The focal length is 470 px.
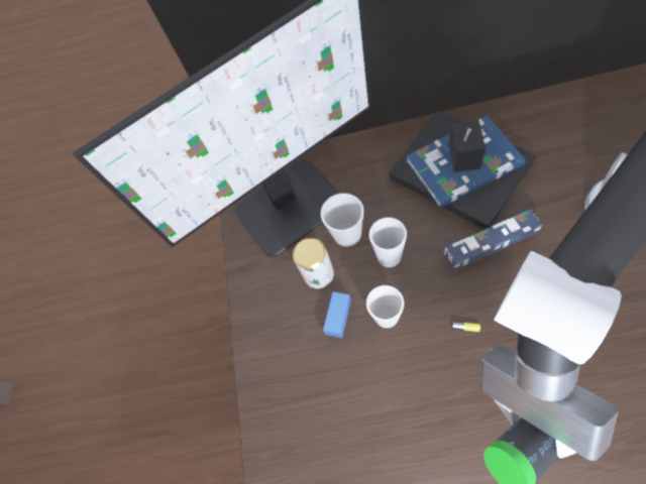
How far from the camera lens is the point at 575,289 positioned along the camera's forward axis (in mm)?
495

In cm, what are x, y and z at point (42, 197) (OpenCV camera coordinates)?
(-132.0, -21.2, 223.1)

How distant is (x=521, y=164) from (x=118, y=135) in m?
0.80

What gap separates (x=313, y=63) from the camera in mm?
811

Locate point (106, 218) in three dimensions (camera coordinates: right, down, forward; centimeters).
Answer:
(-97.1, -10.6, 212.3)

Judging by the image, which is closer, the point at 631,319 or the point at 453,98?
the point at 631,319

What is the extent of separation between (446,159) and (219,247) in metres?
1.18

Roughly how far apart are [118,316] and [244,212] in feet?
3.58

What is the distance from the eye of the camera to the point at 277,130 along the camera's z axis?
87.9cm

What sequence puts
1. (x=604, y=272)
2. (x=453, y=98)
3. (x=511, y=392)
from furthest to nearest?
1. (x=453, y=98)
2. (x=511, y=392)
3. (x=604, y=272)

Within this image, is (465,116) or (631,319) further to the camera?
(465,116)

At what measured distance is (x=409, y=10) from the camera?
1.10 m

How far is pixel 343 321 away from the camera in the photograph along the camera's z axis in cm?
94.5

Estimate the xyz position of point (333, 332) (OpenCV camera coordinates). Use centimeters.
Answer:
(2.1, 17.8, 93.4)

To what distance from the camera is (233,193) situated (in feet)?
3.06

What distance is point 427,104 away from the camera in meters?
1.41

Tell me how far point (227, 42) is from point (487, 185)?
26.45 inches

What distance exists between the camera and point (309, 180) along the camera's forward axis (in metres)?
1.12

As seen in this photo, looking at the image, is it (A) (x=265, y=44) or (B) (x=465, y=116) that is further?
(B) (x=465, y=116)

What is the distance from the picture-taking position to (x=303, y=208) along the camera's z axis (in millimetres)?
1090

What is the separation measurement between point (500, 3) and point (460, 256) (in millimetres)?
641

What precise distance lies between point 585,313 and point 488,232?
495 mm

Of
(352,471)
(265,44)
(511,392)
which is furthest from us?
(352,471)
